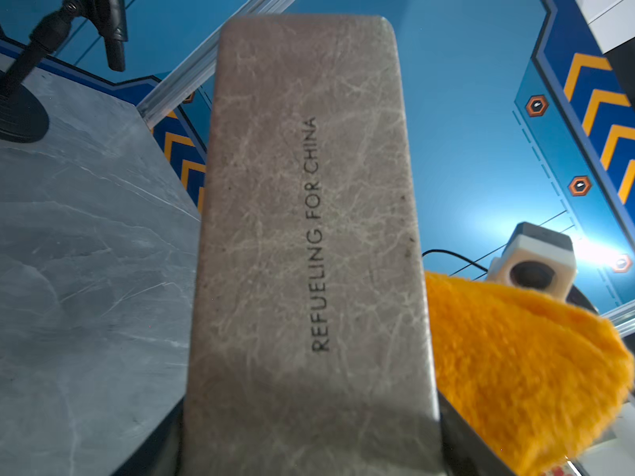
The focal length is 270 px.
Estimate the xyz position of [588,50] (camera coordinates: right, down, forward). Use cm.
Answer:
(56.7, -36.7, 55.4)

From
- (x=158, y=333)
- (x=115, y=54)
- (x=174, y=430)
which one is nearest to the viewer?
(x=174, y=430)

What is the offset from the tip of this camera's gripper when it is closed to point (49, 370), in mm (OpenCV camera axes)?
(-277, 79, 180)

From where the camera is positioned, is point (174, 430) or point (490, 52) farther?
point (490, 52)

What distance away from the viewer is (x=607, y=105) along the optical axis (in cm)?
56.7

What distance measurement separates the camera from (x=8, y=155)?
0.34 meters

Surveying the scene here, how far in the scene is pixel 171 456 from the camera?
0.232ft

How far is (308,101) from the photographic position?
91 mm

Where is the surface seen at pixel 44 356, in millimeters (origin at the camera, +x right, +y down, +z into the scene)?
(-285, 116, 278)

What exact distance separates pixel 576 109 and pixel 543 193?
0.567 ft

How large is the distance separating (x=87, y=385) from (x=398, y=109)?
40.3cm

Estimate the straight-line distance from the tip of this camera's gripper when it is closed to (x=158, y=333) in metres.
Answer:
0.40

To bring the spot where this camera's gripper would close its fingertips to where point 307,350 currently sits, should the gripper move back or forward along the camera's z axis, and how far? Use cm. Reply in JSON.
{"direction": "back", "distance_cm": 1.9}

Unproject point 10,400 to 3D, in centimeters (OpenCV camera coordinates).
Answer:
(-28.0, 13.9, 24.3)

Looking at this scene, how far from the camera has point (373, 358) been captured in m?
0.08

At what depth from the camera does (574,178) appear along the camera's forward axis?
1.968 ft

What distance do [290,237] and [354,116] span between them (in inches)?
1.77

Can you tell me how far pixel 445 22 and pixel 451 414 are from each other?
2.438 ft

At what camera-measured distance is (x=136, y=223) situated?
47.1 cm

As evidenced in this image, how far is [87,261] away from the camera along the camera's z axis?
36.2cm

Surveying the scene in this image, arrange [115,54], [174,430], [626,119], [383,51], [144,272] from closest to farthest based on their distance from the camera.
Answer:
[174,430] < [383,51] < [115,54] < [144,272] < [626,119]

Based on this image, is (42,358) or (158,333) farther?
(158,333)

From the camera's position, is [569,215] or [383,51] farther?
[569,215]

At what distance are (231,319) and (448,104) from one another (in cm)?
70.1

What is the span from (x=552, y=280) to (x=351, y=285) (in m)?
0.16

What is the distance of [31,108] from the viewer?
0.38m

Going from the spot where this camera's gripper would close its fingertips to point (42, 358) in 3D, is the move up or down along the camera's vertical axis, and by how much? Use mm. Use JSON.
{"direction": "down", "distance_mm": 68}
